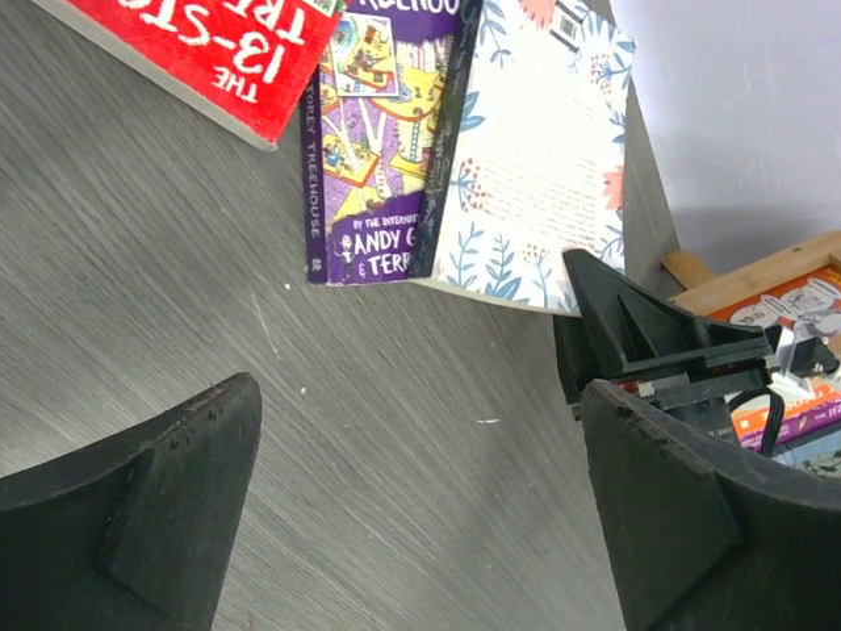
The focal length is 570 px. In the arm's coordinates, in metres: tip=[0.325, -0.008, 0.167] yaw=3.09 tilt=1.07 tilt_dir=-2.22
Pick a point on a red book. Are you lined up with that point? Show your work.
Red book: pixel (229, 51)
Going straight down, the gripper lands at: (180, 344)
Error right in the picture ≈ 0.008 m
Error up in the picture ≈ 0.122 m
Picture right, in the arm's axes = (cos(yaw), sin(yaw)) = (cos(3.09), sin(3.09)) = (-0.999, 0.052)
Picture up, in the arm's axes = (-sin(yaw), cos(yaw)) = (-0.052, -0.999)
Move = error right · picture right + error up · picture up = 0.008 · (-0.999, 0.052) + 0.122 · (-0.052, -0.999) = (-0.014, -0.121) m
Target = tip + move = (0.325, -0.008) + (-0.014, -0.121) = (0.311, -0.129) m
Length of the move = √((-0.014)² + (-0.121)²) = 0.122 m
Lined up (within 0.02 m)? 0.122 ≥ 0.02, so no
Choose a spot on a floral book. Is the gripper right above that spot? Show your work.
Floral book: pixel (523, 189)
Going straight down, the gripper lands at: (180, 344)
Error right in the picture ≈ 0.169 m
Error up in the picture ≈ 0.082 m
Picture right, in the arm's axes = (cos(yaw), sin(yaw)) = (cos(3.09), sin(3.09)) = (-0.999, 0.052)
Picture up, in the arm's axes = (-sin(yaw), cos(yaw)) = (-0.052, -0.999)
Move = error right · picture right + error up · picture up = 0.169 · (-0.999, 0.052) + 0.082 · (-0.052, -0.999) = (-0.173, -0.073) m
Target = tip + move = (0.325, -0.008) + (-0.173, -0.073) = (0.152, -0.081) m
Length of the move = √((-0.173)² + (-0.073)²) = 0.188 m
Lined up (within 0.02 m)? 0.188 ≥ 0.02, so no
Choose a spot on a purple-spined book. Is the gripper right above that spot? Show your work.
Purple-spined book: pixel (376, 88)
Going straight down, the gripper lands at: (180, 344)
Error right in the picture ≈ 0.090 m
Error up in the picture ≈ 0.128 m
Picture right, in the arm's axes = (cos(yaw), sin(yaw)) = (cos(3.09), sin(3.09)) = (-0.999, 0.052)
Picture up, in the arm's axes = (-sin(yaw), cos(yaw)) = (-0.052, -0.999)
Move = error right · picture right + error up · picture up = 0.090 · (-0.999, 0.052) + 0.128 · (-0.052, -0.999) = (-0.097, -0.123) m
Target = tip + move = (0.325, -0.008) + (-0.097, -0.123) = (0.228, -0.131) m
Length of the move = √((-0.097)² + (-0.123)²) = 0.157 m
Lined up (within 0.02 m)? 0.157 ≥ 0.02, so no
